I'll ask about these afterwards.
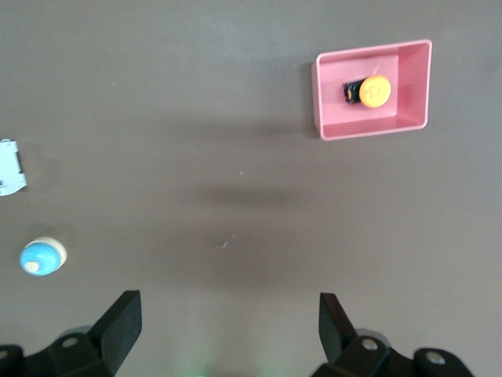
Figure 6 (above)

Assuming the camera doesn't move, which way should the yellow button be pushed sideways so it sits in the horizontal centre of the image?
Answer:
left
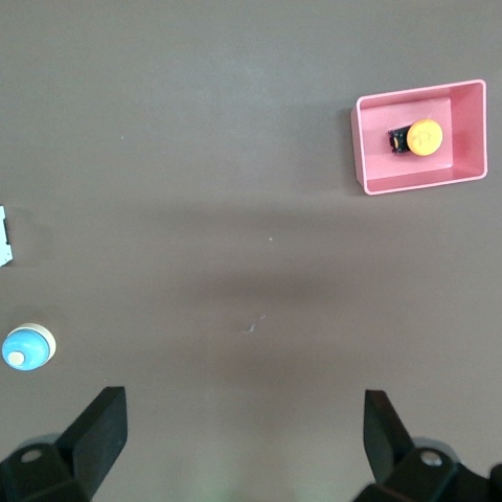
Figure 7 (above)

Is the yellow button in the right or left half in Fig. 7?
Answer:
right
